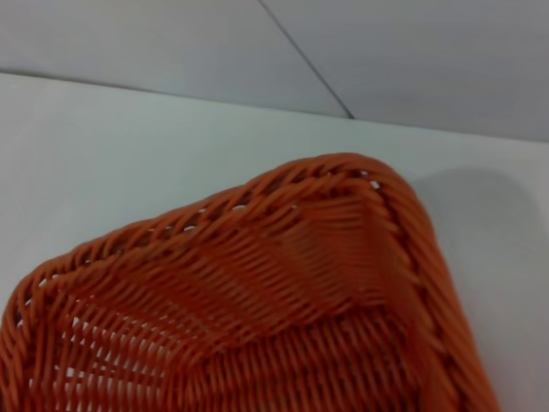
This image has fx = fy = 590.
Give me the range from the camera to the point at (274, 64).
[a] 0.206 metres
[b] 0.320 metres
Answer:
[b]
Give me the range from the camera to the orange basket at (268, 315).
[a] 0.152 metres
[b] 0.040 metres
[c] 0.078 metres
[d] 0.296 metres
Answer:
[d]
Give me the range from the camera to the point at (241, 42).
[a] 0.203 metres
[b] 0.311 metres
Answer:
[b]
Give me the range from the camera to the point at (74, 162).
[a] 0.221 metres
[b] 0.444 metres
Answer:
[b]
